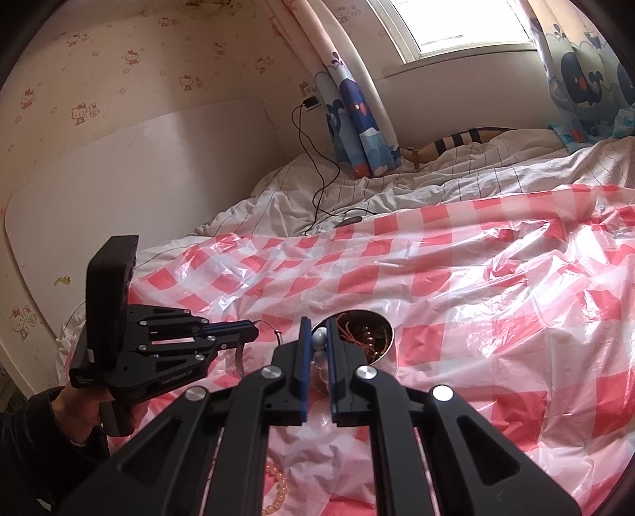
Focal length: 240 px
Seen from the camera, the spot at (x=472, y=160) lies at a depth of 58cm.
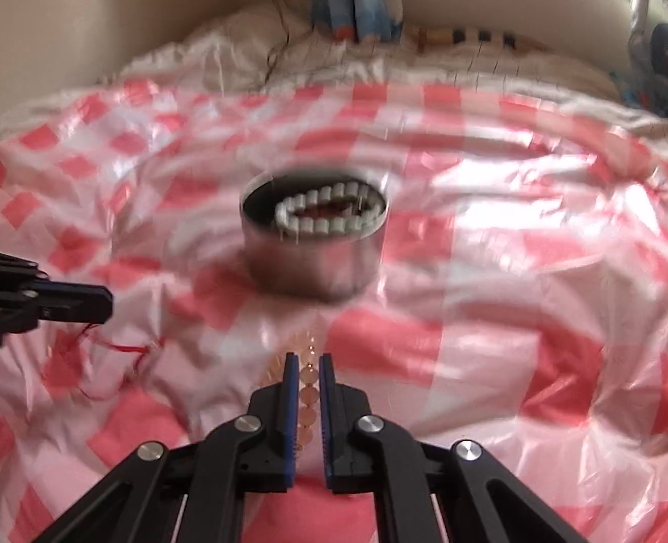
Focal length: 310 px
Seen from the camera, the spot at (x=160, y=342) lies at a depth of 18cm.
